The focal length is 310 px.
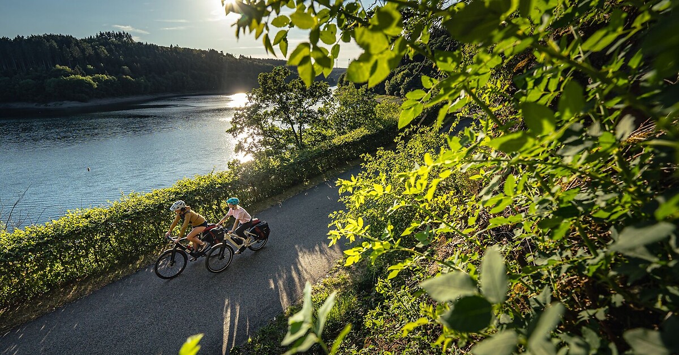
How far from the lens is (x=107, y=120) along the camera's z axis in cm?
4981

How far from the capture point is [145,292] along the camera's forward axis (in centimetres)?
661

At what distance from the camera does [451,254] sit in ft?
8.70

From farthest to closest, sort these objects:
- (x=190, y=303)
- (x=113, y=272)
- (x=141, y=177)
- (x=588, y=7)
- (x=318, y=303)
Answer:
(x=141, y=177), (x=113, y=272), (x=190, y=303), (x=318, y=303), (x=588, y=7)

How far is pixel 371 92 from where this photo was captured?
74.6 feet

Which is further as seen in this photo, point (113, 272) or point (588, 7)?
point (113, 272)

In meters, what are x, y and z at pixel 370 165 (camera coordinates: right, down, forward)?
(0.69, -0.26, 6.89)

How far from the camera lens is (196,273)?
282 inches

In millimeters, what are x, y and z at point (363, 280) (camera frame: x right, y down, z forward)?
(444, 1900, 5789)

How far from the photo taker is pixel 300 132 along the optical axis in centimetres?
1820

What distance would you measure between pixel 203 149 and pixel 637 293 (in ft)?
115

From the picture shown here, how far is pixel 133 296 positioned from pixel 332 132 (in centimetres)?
1502

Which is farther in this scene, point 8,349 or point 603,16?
point 8,349

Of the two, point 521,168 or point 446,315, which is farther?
point 521,168

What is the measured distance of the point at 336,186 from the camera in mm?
12953

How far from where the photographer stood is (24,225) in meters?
15.2

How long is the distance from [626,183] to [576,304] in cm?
58

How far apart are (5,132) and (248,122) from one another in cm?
4439

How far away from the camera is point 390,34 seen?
0.60 meters

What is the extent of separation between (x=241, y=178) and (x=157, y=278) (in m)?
4.70

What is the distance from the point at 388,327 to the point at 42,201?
24.9 m

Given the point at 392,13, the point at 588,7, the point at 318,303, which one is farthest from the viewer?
the point at 318,303

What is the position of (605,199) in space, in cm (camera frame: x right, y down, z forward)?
(64, 5, 75)
